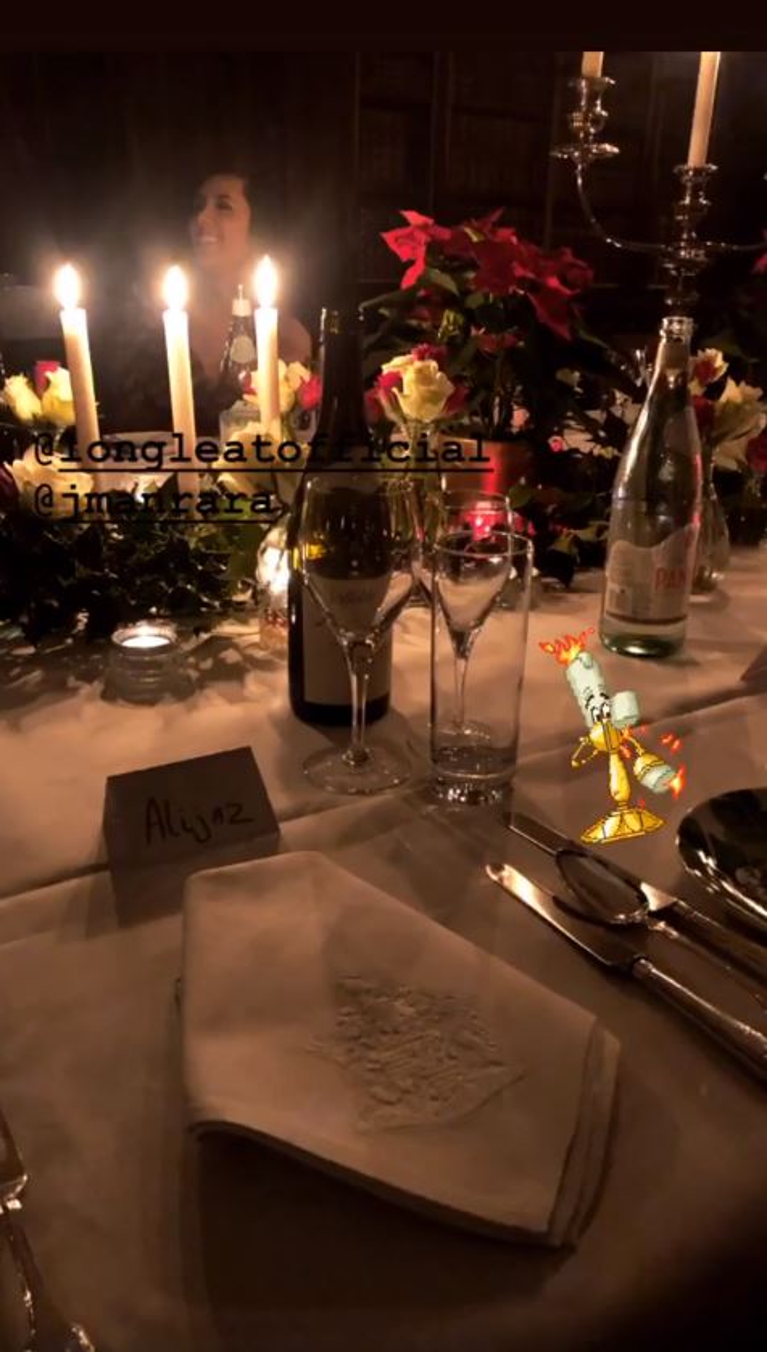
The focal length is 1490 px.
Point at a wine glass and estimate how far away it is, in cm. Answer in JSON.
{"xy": [358, 600], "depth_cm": 85.2}
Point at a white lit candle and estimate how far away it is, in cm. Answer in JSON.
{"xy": [179, 371], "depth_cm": 109.1}
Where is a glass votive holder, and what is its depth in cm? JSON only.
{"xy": [144, 661], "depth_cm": 98.5}
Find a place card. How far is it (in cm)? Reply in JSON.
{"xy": [189, 812], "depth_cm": 79.6}
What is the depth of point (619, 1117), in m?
0.62
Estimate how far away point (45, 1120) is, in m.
0.62
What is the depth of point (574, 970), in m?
0.70
